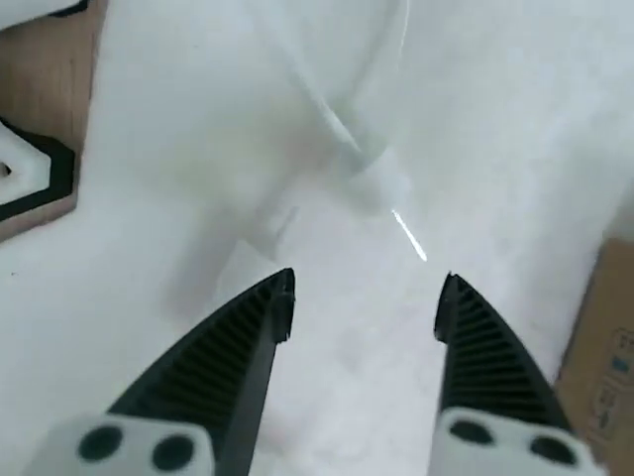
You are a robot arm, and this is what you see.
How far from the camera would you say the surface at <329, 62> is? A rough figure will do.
16 cm
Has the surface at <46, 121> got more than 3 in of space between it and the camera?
yes
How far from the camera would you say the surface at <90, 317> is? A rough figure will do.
15 cm
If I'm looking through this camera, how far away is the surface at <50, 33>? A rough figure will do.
14 cm
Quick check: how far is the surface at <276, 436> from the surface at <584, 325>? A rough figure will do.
14 cm
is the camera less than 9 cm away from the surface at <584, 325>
no
